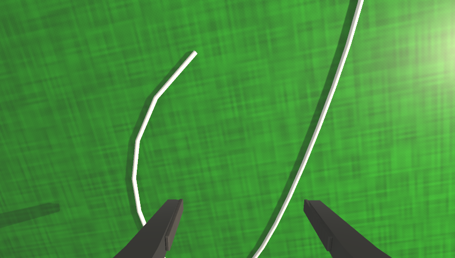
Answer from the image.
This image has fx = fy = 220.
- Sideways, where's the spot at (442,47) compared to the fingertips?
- Roughly 17.8 cm right for the spot at (442,47).
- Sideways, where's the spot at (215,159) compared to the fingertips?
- Roughly 2.1 cm left for the spot at (215,159).
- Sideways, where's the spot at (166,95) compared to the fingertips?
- Roughly 6.8 cm left for the spot at (166,95).
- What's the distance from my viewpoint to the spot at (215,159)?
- Estimated at 22.5 cm.
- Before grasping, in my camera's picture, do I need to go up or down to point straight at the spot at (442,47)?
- Up from the camera's view.
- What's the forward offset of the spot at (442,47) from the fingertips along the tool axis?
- Roughly 8.6 cm ahead of the tips.
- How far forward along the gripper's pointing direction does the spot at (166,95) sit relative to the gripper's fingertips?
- Roughly 9.6 cm.
